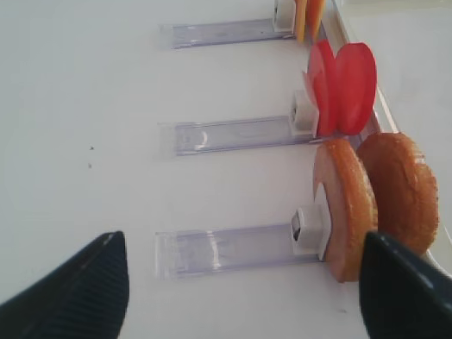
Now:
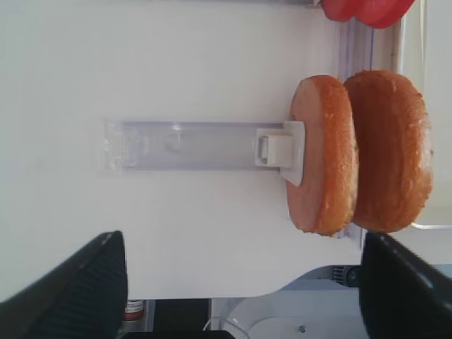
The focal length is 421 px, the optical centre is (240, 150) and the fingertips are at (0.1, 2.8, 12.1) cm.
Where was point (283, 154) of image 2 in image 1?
[313, 218]
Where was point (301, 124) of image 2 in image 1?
[321, 186]
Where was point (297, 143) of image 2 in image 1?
[322, 207]
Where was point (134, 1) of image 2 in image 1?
[186, 159]
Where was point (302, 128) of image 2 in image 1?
[323, 190]
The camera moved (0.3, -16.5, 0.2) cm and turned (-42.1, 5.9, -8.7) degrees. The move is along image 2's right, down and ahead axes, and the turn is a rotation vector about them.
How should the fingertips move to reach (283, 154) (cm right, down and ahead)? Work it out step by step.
Same point in image 1: (313, 218)
Lens distortion: small
Without the rotation = (313, 218) rotated by (42.1, -5.9, 8.7) degrees = (290, -111)
Shift in y = -111 - 154 = -265 px
Pixels from centre = -111 - 150 = -261 px
Depth = (focal length * move down - pixels from centre * move ahead) / shift = (421 * (-16.5) - (-261) * 0.2) / (-265) = (-6946.5 - (-52.2)) / (-265) = -6894.3 / (-265) = 26.0 cm
Right of the camera = (x - centre x) * depth / focal length = (283 - 240) * 26.0 / 421 = 2.7 cm
Down from the camera = (y - centre y) * depth / focal length = (154 - 150) * 26.0 / 421 = 0.2 cm
From the fingertips = (right, down, depth) - fingertips = (2.7, 0.2, 26.0) - (0.1, 2.8, 12.1) = (2.6, -2.6, 13.9) cm
Would the fingertips close on that exact spot? no
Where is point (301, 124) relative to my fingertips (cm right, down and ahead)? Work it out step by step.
Same point in image 1: (321, 186)
Lens distortion: small
Without the rotation = (321, 186) rotated by (42.1, -5.9, 8.7) degrees = (309, -153)
Shift in y = -153 - 124 = -277 px
Pixels from centre = -153 - 150 = -303 px
Depth = (focal length * move down - pixels from centre * move ahead) / shift = (421 * (-16.5) - (-303) * 0.2) / (-277) = (-6946.5 - (-60.6)) / (-277) = -6885.9 / (-277) = 24.9 cm
Right of the camera = (x - centre x) * depth / focal length = (301 - 240) * 24.9 / 421 = 3.6 cm
Down from the camera = (y - centre y) * depth / focal length = (124 - 150) * 24.9 / 421 = -1.5 cm
From the fingertips = (right, down, depth) - fingertips = (3.6, -1.5, 24.9) - (0.1, 2.8, 12.1) = (3.5, -4.3, 12.8) cm
Would the fingertips close on that exact spot? no
